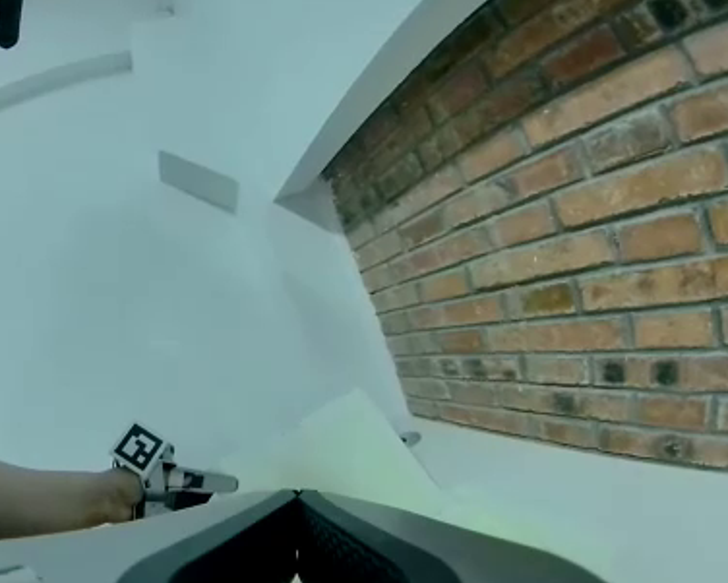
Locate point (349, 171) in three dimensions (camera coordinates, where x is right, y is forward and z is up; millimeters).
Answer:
(-28, 690, 284)

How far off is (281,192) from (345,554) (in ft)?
2.328

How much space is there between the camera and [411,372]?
73.0 cm

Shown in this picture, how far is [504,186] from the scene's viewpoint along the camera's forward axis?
1.456 feet

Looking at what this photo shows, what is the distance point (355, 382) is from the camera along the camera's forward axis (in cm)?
72.1

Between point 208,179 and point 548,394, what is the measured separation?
0.861 m

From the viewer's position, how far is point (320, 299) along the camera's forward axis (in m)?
0.717

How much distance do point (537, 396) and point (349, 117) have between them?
57.9cm

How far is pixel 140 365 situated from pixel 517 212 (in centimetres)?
83.8

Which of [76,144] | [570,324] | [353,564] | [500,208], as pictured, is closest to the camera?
[353,564]

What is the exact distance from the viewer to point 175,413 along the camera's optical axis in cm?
57.9

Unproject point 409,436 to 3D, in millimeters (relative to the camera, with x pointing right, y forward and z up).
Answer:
(122, 659, -347)

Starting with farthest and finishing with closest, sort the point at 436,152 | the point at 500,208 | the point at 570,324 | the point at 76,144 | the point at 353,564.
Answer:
the point at 76,144, the point at 436,152, the point at 500,208, the point at 570,324, the point at 353,564

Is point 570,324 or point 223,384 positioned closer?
point 570,324

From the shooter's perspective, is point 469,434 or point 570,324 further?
point 469,434

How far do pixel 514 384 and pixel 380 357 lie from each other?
1.148ft

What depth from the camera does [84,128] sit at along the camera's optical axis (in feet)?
1.936

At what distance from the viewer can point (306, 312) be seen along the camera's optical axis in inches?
27.30

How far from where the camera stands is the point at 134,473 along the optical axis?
25.8 centimetres

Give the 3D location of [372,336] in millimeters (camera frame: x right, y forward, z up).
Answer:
(25, 769, -116)

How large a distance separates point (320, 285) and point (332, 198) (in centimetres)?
23.6

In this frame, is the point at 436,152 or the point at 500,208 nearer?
the point at 500,208

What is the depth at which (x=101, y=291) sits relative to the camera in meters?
0.553
